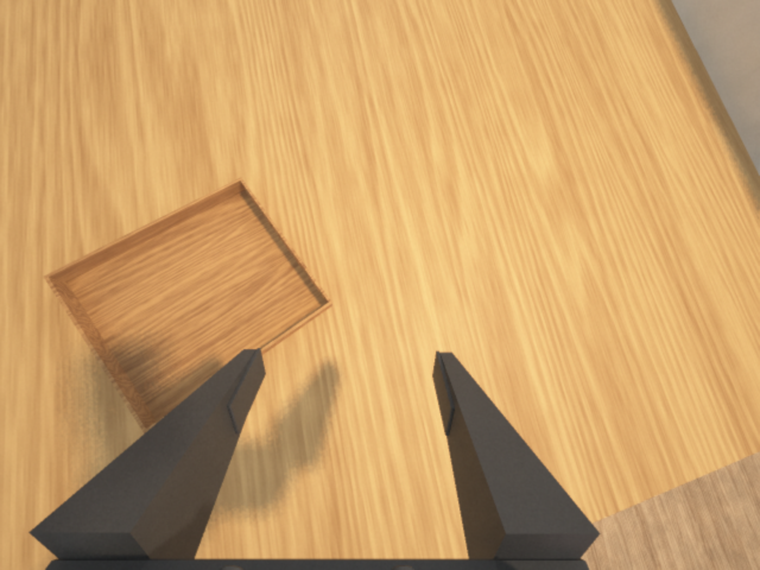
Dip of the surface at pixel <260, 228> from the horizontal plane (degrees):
0 deg
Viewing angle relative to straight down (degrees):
17 deg
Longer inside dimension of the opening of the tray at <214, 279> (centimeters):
13.2 centimeters
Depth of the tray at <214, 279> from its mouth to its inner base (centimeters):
1.4 centimeters
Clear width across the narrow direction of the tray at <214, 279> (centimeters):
11.4 centimeters
